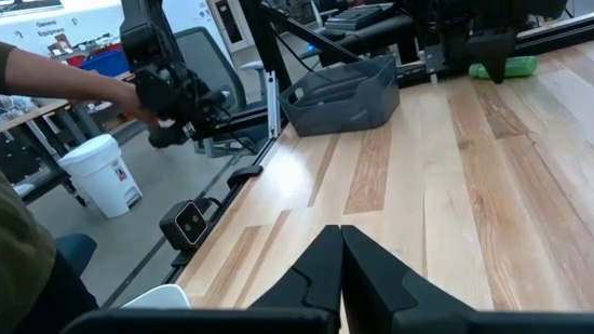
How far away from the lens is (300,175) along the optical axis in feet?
1.728

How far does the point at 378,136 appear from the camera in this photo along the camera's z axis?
1.806 feet

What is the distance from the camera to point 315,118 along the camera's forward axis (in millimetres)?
631

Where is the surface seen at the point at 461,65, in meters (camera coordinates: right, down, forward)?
(0.308, -0.189, 0.650)

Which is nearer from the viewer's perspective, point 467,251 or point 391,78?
point 467,251

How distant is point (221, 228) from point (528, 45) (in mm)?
625

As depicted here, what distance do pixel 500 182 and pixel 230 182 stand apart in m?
0.405

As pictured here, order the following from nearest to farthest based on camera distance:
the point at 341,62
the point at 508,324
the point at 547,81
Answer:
the point at 508,324
the point at 547,81
the point at 341,62

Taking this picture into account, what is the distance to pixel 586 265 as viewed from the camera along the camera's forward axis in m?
0.240

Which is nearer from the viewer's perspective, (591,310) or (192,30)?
(591,310)

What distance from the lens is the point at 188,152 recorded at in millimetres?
3769

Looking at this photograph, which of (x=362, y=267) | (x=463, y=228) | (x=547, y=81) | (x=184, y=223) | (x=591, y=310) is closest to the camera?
(x=362, y=267)

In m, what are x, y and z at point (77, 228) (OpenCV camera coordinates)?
(-1.856, 0.521, 2.975)

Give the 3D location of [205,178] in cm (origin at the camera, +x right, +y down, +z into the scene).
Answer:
(-77.0, 10.3, 298.7)

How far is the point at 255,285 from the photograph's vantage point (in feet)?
1.133

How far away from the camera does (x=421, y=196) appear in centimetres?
37.9

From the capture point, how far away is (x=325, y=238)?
0.092 m

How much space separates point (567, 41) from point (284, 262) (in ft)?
2.095

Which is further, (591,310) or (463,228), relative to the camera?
(463,228)

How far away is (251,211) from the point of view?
19.04 inches

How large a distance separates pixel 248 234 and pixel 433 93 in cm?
42.4

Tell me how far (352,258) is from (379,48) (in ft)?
3.774

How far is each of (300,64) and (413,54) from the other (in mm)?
513
